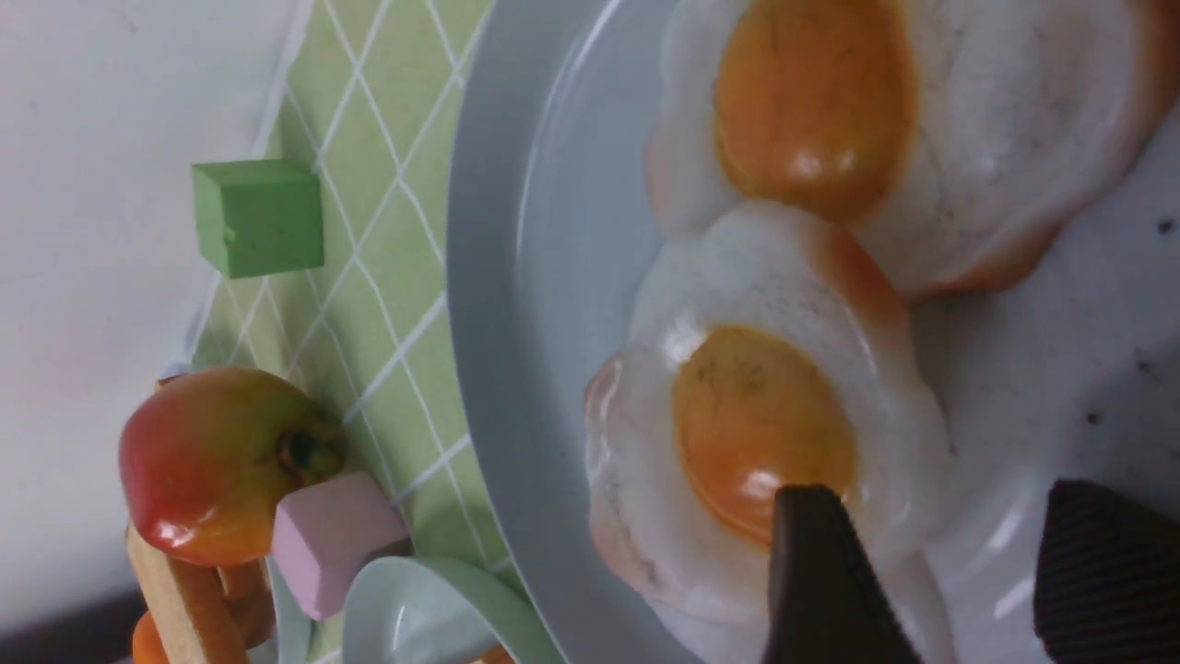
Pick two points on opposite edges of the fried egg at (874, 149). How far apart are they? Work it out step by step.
Physical size ≈ 8.5 cm
Edges: (647, 149), (1139, 149)
Apparent size = 1139 − 647 = 492 px
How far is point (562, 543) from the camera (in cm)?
21.3
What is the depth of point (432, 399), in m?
0.277
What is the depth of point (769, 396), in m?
0.138
